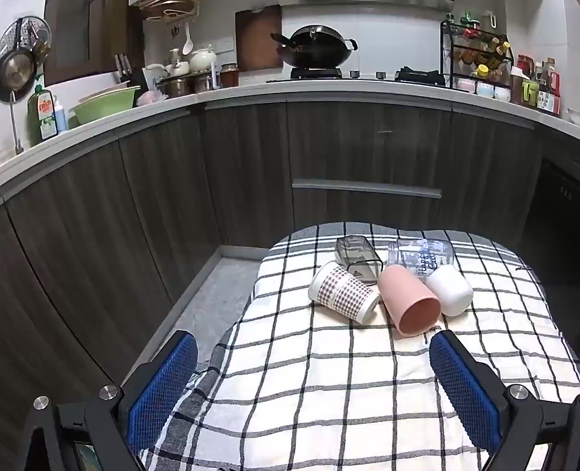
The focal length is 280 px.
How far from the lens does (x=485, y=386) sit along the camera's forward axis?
0.060m

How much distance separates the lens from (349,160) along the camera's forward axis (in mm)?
1013

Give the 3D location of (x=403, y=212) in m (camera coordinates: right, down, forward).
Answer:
(0.446, -0.093, 1.051)

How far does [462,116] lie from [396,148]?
0.918ft

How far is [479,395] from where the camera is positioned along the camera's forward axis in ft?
0.193

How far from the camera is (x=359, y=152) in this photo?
0.986 metres

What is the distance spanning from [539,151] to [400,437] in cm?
110.1

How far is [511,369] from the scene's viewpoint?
28.0cm

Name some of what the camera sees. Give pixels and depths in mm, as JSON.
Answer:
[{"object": "kitchen counter", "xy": [242, 94], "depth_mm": 959}, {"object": "checked cloth", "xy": [362, 400], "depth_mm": 294}, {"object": "cups", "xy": [409, 299], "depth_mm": 355}]

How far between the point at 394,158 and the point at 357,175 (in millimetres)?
158

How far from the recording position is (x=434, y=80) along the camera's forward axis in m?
0.925

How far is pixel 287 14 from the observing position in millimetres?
1207

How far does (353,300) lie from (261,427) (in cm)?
21.5

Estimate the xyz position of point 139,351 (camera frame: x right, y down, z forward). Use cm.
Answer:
(-52.9, 38.7, 81.8)

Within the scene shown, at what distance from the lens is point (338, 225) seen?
67.5cm

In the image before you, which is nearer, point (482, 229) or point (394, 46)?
point (482, 229)

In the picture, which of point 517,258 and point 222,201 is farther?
point 222,201
